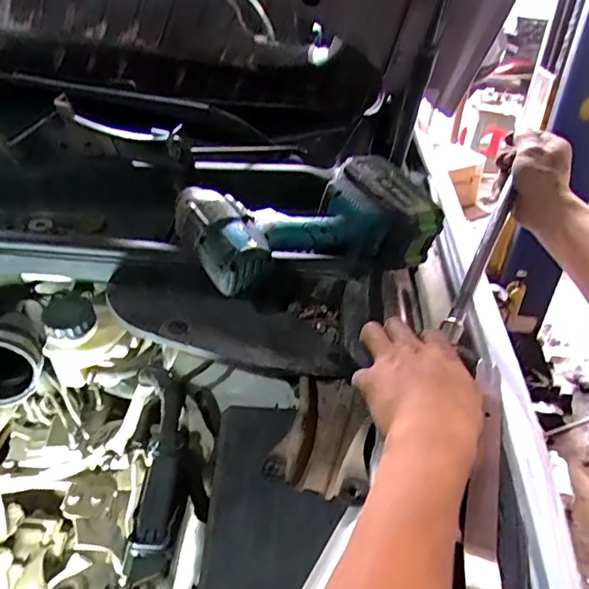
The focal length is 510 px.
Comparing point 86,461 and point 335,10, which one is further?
point 335,10

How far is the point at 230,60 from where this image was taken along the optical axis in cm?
145.5

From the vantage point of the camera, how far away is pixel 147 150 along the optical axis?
1.688 feet

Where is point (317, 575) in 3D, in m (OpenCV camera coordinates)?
(0.015, 0.188, 0.339)

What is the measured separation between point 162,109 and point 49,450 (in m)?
0.491

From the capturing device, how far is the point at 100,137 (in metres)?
0.551

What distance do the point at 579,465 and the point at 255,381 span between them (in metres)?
1.681

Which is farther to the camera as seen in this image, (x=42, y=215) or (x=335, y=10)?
(x=335, y=10)

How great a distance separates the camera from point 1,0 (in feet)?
5.309

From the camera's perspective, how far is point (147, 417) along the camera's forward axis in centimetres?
50.6

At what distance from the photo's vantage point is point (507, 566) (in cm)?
33.3

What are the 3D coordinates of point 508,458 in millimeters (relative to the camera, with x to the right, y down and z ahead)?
(170, 130, 402)

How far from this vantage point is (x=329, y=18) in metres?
0.731

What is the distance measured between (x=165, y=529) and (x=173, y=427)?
0.088m

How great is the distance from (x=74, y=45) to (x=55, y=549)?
1560 millimetres

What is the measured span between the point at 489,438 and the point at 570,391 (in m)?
1.766

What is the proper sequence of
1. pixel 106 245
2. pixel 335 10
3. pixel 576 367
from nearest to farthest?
pixel 106 245
pixel 335 10
pixel 576 367

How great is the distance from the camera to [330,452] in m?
0.420

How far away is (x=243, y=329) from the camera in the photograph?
0.502 metres

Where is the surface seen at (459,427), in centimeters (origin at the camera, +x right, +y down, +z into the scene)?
(10.9, 8.8, 33.5)

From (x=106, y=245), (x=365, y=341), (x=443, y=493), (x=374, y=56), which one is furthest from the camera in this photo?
(x=374, y=56)

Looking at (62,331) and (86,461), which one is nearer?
(62,331)

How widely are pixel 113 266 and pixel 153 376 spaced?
11.5cm
